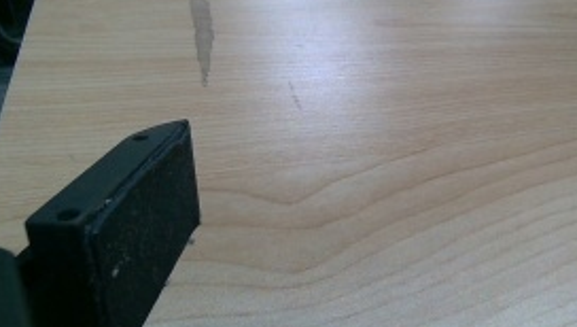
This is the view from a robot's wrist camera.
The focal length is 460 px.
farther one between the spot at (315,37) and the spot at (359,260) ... the spot at (315,37)
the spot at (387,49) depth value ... 21.6 centimetres
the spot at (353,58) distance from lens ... 20.9 centimetres
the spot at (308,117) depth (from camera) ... 18.0 centimetres
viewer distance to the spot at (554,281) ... 13.4 centimetres
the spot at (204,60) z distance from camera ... 20.2 centimetres
